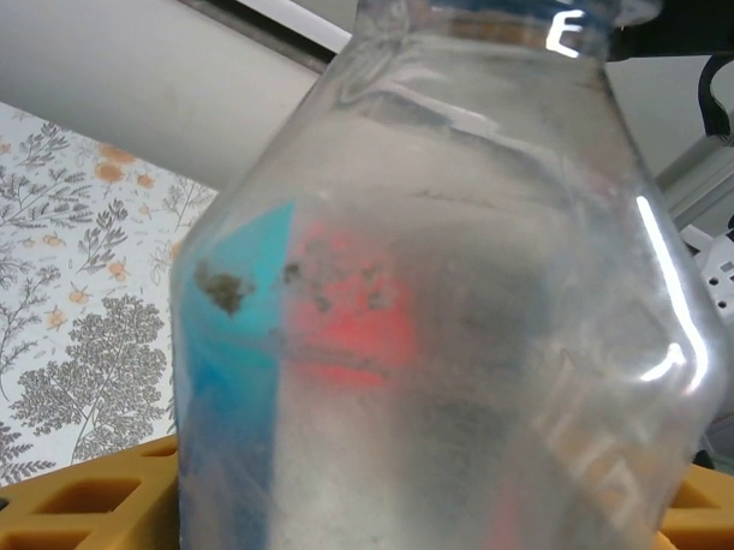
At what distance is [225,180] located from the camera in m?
0.721

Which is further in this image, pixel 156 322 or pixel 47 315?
pixel 156 322

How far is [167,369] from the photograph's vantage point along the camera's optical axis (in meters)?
0.419

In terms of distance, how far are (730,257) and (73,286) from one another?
549 millimetres

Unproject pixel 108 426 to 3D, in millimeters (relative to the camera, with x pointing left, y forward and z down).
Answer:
(203, 366, 119)

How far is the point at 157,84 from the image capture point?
2.044ft

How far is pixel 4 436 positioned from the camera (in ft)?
1.081

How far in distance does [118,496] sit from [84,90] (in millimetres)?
713

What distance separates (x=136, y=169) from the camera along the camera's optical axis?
549 millimetres

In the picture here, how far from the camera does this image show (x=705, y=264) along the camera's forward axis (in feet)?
1.231

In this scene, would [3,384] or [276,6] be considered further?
[276,6]

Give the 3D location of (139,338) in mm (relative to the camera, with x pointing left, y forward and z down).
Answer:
(206, 424, 57)

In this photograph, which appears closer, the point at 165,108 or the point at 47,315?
the point at 47,315

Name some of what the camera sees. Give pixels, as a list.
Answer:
- clear bottle (448, 296)

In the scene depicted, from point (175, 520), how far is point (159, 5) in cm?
64.9

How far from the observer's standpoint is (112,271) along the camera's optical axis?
451mm

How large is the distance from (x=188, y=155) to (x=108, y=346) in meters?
0.376

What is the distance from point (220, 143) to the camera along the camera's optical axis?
679 millimetres
